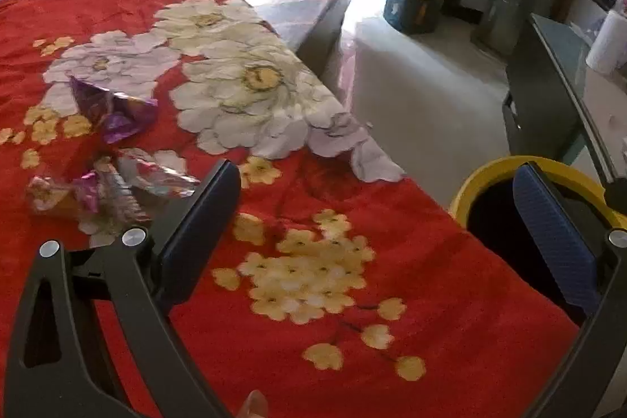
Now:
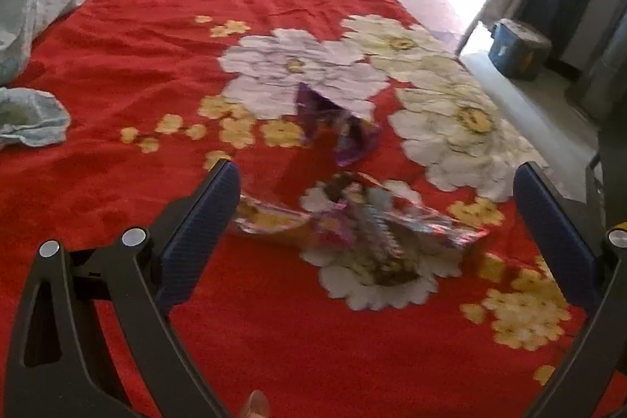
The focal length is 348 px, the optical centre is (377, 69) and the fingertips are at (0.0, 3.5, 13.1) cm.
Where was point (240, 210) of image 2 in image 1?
[37, 192]
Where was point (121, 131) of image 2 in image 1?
out of view
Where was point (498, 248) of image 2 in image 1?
[263, 208]
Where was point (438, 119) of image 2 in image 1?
[219, 85]
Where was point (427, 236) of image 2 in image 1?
[165, 197]
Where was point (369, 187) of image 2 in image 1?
[119, 157]
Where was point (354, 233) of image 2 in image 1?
[98, 199]
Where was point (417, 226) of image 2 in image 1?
[155, 189]
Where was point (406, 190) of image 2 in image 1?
[172, 158]
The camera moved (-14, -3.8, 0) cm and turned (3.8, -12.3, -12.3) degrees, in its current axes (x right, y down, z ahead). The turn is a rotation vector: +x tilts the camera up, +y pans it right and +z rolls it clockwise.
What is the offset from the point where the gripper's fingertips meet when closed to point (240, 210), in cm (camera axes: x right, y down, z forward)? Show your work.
In image 1: (37, 192)
Lens distortion: too large to triangulate
Depth ≈ 19.1 cm
Right of the camera ≈ -8.5 cm
Down from the camera ≈ 8.7 cm
From the fingertips = (right, down, depth) - fingertips = (-8.5, 8.7, 19.1) - (0.0, 3.5, 13.1) = (-8.5, 5.2, 6.0) cm
Between the fingers? no
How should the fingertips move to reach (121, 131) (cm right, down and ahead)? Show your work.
In image 1: out of view, so can't triangulate
Depth ≈ 20.2 cm
Right of the camera ≈ -18.9 cm
Down from the camera ≈ 4.6 cm
From the fingertips = (right, down, depth) - fingertips = (-18.9, 4.6, 20.2) - (0.0, 3.5, 13.1) = (-18.9, 1.1, 7.1) cm
Between the fingers? no
